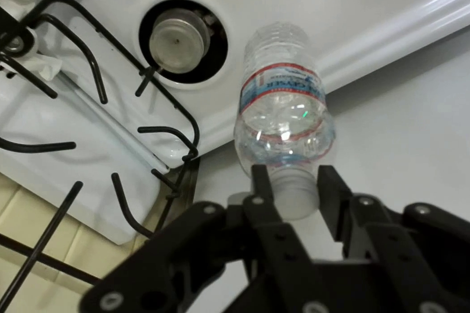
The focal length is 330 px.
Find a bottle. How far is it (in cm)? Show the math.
Location: (283, 134)
Endpoints: (234, 135), (327, 109)
Size in the image = sqrt((327 - 234)**2 + (135 - 109)**2) = 97 px
Real size ~ 5.9 cm
Distance from the camera = focal length * real size / size in the image = 330 * 5.9 / 97 = 20.1 cm
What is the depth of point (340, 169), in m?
0.388
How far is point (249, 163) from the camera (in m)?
0.196
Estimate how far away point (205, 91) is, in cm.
42.1
